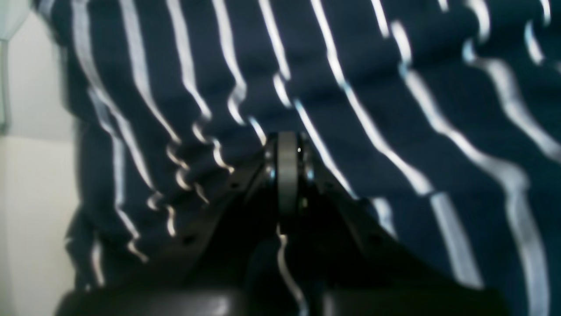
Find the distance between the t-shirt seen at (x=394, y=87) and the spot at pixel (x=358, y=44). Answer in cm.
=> about 3.0 centimetres
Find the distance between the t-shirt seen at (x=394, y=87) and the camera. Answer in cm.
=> about 12.6 centimetres
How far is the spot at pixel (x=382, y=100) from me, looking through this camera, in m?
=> about 0.129 metres
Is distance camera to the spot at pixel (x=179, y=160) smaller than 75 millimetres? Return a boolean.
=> false
